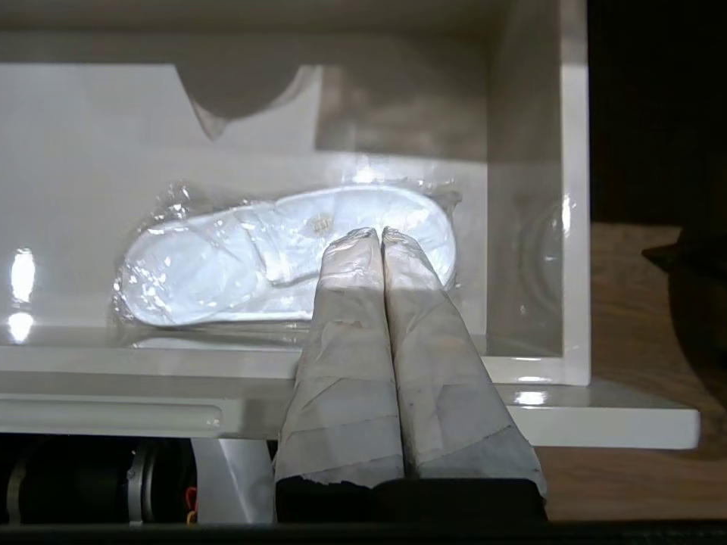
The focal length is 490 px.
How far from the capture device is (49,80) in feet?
1.32

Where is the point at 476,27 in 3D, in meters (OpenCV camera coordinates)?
(0.092, -0.198, 0.398)

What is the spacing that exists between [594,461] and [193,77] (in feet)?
2.45

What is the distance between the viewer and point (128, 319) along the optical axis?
369 millimetres

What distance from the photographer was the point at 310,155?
15.94 inches

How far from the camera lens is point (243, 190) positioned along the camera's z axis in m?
0.40

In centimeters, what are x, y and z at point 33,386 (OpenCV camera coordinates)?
(-14.0, 4.9, 20.0)

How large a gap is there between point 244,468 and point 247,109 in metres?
0.36

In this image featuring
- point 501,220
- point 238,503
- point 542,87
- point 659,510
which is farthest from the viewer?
point 659,510

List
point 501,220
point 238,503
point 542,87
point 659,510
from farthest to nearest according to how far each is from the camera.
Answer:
point 659,510 → point 238,503 → point 501,220 → point 542,87

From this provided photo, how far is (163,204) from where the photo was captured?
0.40 meters

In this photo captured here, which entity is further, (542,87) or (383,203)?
(383,203)

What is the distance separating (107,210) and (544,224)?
338 millimetres

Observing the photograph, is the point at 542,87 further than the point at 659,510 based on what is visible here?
No

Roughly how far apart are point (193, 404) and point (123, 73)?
0.34m

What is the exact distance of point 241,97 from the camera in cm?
40.8

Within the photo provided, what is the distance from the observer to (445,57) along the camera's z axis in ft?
1.34

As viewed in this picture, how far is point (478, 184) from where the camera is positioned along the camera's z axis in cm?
40.2

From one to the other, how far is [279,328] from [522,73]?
24.3 cm

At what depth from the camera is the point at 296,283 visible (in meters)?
0.36

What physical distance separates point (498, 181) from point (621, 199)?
0.50 metres

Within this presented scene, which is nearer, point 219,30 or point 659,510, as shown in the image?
point 219,30

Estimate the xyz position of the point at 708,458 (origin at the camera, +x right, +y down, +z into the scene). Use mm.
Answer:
(521, 281, 753)
